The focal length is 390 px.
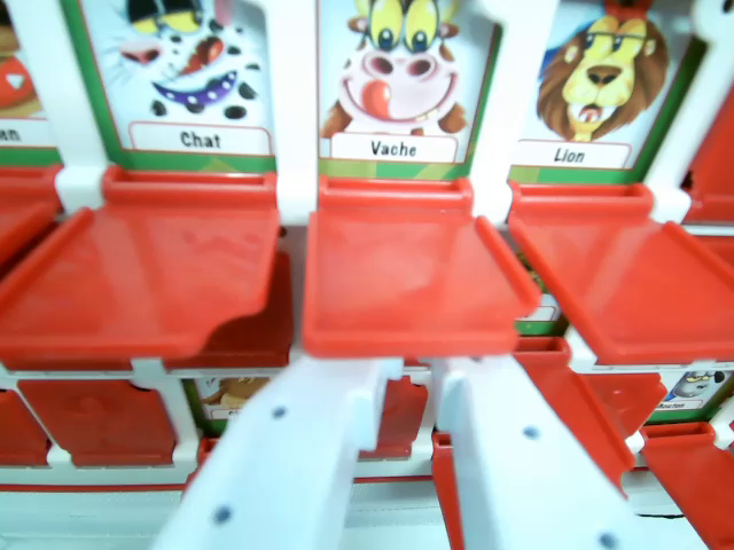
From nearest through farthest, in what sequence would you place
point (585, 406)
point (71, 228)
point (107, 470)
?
1. point (71, 228)
2. point (585, 406)
3. point (107, 470)

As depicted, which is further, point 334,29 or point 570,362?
point 570,362

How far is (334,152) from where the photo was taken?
0.07m

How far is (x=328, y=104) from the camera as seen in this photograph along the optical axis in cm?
6.2

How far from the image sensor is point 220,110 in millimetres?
62

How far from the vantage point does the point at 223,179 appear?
66 millimetres

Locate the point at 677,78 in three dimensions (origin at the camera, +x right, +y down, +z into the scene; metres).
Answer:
(0.050, -0.029, 0.064)

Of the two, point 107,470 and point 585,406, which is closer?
point 585,406

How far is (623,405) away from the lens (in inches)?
4.18

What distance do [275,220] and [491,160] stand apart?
0.118 ft

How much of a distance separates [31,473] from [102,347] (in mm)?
108

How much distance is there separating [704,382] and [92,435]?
16.8 cm

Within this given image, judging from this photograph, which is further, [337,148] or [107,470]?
[107,470]

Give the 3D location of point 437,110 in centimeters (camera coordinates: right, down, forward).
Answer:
(1.1, -2.4, 6.4)

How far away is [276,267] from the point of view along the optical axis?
0.07m

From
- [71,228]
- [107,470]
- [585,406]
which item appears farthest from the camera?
[107,470]

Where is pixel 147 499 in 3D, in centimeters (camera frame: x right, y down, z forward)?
(-6.7, 7.3, 12.0)

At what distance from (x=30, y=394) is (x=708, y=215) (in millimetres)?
141

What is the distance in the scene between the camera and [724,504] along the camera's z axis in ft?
0.34

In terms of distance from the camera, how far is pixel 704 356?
44mm

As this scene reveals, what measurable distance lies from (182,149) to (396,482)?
114 millimetres

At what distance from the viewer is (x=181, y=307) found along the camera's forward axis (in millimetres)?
43

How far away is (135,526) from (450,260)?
135 mm
